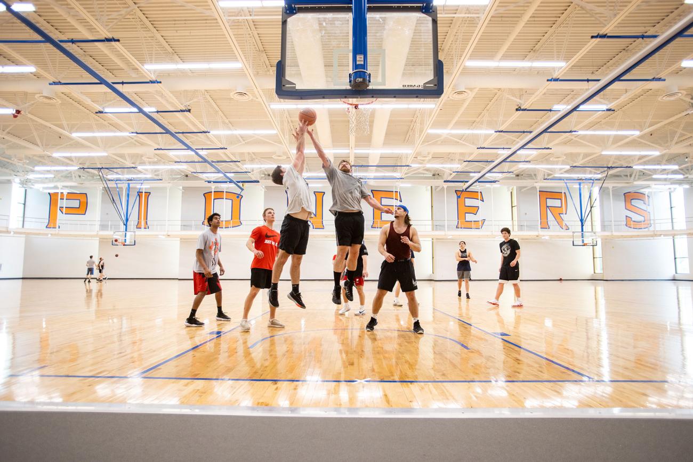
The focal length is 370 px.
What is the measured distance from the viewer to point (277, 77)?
4797mm

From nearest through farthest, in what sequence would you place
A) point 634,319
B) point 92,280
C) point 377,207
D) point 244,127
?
point 377,207 < point 634,319 < point 244,127 < point 92,280

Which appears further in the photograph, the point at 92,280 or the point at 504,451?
the point at 92,280

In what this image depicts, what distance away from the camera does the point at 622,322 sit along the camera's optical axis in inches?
233

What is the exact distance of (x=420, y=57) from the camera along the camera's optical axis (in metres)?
4.84

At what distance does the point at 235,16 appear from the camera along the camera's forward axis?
7621 millimetres

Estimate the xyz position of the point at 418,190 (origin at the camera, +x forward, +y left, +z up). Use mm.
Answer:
(23297, -4465, 2523)

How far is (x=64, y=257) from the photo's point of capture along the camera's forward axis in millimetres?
23844

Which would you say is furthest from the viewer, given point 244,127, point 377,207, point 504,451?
point 244,127

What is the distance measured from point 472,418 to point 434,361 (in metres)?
1.54

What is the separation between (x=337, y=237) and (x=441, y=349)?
5.50 ft

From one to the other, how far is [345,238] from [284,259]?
2.48 feet

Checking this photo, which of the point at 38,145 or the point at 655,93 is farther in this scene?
the point at 38,145

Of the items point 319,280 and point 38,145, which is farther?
point 319,280

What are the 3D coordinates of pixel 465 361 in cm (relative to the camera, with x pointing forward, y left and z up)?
(339, -108, -118)

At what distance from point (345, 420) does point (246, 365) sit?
5.27 feet

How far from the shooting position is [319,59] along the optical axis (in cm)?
467

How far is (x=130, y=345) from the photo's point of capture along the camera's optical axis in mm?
4102

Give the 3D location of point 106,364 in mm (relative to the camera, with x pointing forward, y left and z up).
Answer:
(3230, 2069, -1151)

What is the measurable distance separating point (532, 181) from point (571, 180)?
2.12m

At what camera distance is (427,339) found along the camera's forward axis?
4496 mm

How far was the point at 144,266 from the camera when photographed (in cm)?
2361

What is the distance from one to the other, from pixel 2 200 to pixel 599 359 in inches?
1111
